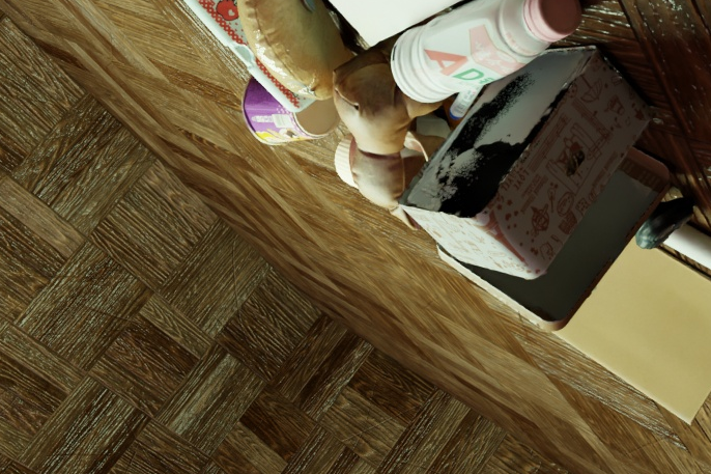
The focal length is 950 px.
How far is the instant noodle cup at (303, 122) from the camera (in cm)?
123.5
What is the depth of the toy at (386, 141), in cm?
97.7
